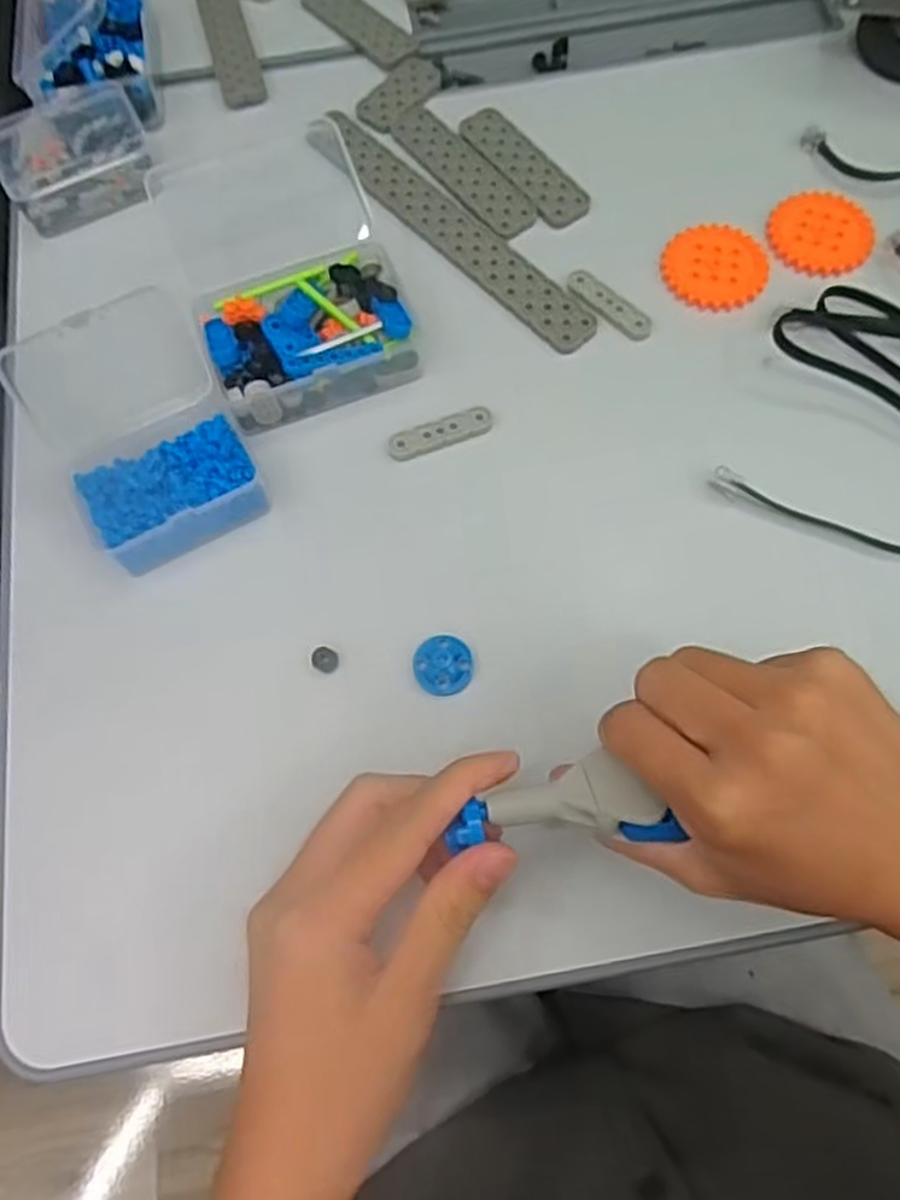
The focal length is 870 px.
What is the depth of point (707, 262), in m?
0.421
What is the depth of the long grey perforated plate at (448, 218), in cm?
44.3
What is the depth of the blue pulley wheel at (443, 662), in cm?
35.4
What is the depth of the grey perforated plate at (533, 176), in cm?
45.4
